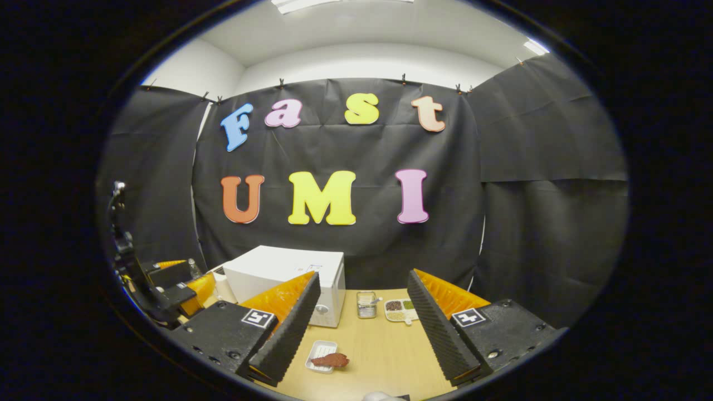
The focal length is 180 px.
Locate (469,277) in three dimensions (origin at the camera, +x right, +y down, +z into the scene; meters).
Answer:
(0.696, 0.518, 0.884)

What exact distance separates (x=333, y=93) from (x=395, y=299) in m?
1.310

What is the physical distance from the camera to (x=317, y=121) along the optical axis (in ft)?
3.005

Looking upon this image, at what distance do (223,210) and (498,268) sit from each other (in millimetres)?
1645

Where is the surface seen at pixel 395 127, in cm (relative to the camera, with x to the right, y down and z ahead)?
(20.2, -48.6, 89.5)

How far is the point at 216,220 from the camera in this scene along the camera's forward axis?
0.899 metres

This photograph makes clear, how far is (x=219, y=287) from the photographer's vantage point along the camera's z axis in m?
0.480

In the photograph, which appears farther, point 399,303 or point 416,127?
point 416,127

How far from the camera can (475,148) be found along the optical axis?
834 mm

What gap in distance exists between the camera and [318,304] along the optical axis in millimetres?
463

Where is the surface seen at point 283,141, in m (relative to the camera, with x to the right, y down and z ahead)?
(-0.428, -0.408, 0.895)

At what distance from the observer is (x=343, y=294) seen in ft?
2.230

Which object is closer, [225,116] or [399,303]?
[399,303]

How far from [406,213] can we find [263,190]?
0.793 metres

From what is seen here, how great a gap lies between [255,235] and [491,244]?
1.332m

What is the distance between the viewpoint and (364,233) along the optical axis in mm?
917

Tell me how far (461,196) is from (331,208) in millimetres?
713

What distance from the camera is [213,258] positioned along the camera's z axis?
907 millimetres

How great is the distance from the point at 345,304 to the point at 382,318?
0.184 meters

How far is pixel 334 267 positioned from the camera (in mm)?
590

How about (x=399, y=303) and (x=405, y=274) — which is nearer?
(x=399, y=303)
